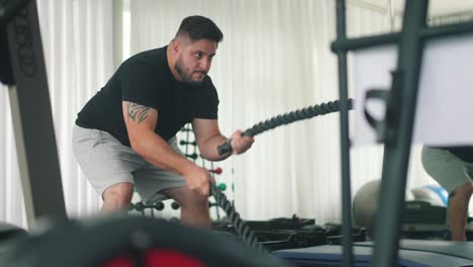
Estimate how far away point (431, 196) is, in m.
6.598
